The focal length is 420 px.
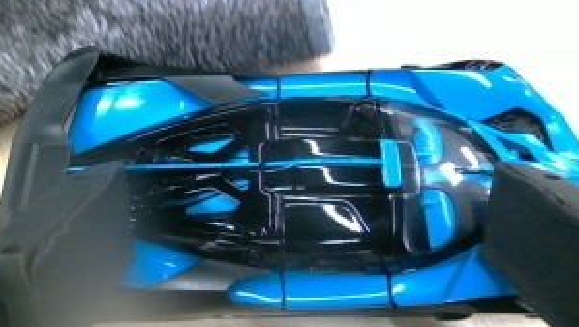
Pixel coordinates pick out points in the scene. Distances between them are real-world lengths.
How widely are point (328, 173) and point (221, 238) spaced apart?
0.092 feet

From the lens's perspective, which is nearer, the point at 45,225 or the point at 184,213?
the point at 45,225

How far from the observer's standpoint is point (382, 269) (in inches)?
3.83

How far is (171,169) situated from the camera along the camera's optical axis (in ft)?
0.32

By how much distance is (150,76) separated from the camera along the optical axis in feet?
0.36

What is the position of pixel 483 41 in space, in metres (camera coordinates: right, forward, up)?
(0.068, 0.151, 0.043)

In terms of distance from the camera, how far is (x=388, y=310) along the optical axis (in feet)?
0.32

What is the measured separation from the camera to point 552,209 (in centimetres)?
7.4

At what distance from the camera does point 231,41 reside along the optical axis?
12.2cm

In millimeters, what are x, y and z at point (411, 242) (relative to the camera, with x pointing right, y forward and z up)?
(28, 98, -18)

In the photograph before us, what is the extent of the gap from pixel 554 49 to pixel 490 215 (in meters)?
0.10

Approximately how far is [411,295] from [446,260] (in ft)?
0.04

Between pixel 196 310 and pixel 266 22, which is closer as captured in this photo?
pixel 196 310

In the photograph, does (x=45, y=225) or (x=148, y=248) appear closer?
(x=45, y=225)

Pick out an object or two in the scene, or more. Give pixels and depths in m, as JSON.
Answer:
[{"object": "toy car", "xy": [314, 178], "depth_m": 0.094}]

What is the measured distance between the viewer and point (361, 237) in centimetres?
9.5

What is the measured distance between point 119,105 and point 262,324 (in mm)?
70

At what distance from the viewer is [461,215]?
0.10 m
